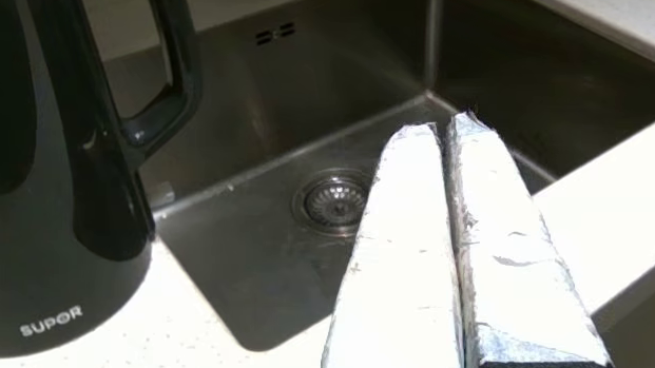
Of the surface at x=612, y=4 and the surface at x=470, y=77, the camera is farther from the surface at x=470, y=77.
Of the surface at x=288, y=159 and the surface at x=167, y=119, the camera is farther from the surface at x=288, y=159.
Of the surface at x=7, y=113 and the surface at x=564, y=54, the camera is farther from the surface at x=564, y=54.
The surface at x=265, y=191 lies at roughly seventy-eight centimetres from the camera.
